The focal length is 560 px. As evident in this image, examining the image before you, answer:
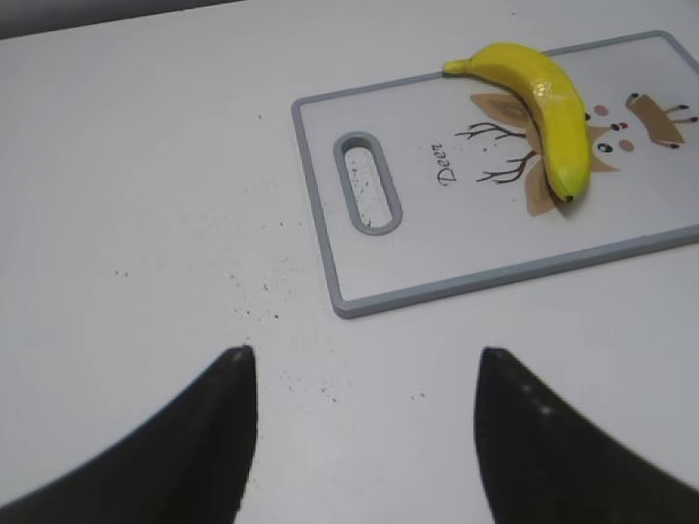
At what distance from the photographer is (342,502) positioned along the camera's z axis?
318 millimetres

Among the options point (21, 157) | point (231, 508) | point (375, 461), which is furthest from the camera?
point (21, 157)

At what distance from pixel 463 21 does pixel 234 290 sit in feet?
1.150

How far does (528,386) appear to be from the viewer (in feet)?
0.325

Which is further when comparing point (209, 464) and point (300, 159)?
point (300, 159)

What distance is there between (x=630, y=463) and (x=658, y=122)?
1.448 feet

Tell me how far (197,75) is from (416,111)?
0.214 meters

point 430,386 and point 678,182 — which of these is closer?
point 430,386

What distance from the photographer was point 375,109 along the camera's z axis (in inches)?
18.86

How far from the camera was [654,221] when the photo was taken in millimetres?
393

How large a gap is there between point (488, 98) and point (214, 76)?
0.834 ft

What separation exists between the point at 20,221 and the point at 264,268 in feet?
0.672

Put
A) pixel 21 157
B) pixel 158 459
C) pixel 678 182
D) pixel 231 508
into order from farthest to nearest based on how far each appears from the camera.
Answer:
pixel 21 157
pixel 678 182
pixel 231 508
pixel 158 459

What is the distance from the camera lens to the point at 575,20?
1.738 ft

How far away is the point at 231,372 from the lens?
0.341 ft

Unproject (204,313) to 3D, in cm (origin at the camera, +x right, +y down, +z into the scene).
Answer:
(-9.9, 3.5, 38.9)

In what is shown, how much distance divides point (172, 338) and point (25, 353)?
3.87 inches

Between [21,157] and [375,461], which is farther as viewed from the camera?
[21,157]

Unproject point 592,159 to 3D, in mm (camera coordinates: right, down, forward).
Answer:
(186, -78, 427)

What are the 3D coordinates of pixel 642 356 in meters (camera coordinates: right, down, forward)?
(0.179, 0.057, 0.348)

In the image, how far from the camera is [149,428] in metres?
0.086

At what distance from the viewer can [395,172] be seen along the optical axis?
0.439m

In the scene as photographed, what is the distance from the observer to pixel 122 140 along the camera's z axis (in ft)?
1.607
